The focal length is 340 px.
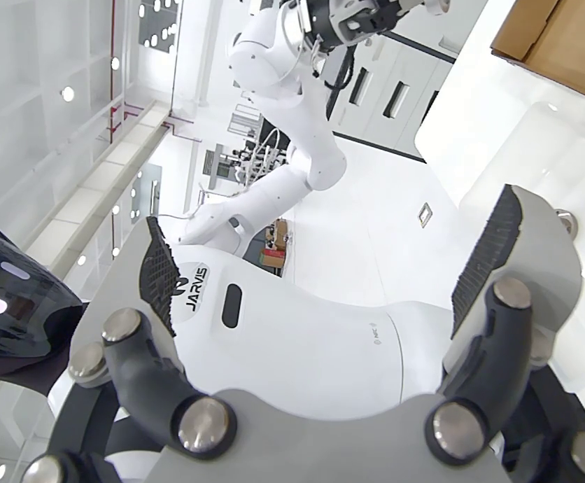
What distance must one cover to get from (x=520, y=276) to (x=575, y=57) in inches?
23.11

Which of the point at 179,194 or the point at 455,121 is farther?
the point at 179,194

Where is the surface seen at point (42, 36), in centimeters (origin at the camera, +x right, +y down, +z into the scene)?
(-304.5, -245.4, 401.0)

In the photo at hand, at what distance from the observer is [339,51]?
96.0 centimetres

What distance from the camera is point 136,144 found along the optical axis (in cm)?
559.3

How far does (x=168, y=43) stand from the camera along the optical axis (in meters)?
5.225

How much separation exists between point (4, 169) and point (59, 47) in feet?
5.523

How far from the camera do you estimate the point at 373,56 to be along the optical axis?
894mm

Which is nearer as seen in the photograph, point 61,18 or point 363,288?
point 363,288

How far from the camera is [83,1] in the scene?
14.207 feet

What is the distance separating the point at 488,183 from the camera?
0.588m

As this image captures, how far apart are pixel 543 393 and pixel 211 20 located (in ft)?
19.726

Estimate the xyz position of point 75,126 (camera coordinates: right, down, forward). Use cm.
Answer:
(-323.3, -170.1, 513.4)

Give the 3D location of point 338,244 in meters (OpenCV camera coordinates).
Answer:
(0.463, 0.041, 3.754)

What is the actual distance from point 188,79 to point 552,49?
5.922 m

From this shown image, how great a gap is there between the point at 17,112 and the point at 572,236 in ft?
17.848

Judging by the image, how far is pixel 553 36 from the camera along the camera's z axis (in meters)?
0.464

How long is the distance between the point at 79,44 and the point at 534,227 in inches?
238.78

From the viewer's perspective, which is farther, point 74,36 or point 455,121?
point 74,36

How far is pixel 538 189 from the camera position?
1.537 ft

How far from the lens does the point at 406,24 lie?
2.829 ft

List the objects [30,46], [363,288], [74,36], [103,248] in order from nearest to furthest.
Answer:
[363,288] < [30,46] < [74,36] < [103,248]

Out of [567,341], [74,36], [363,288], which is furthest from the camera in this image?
[74,36]
